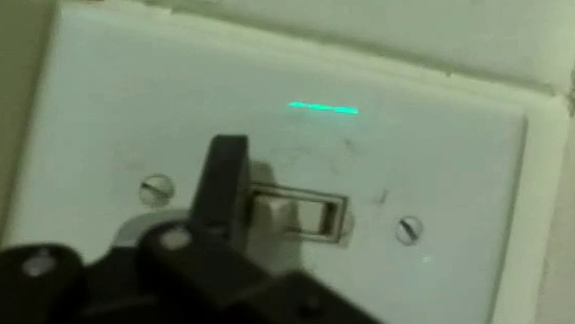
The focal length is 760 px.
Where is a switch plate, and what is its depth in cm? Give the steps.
Pixel: (373, 136)
Edges: (33, 114), (509, 224)
Span in the image = sqrt((509 - 33)^2 + (224 - 114)^2) = 489 px
Physical span ≈ 11.6 cm
Distance = focal length * physical span / span in the image = 760 * 11.6 / 489 = 18.0 cm
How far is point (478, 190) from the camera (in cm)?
18.8
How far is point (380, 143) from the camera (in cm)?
17.8
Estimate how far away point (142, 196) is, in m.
0.159
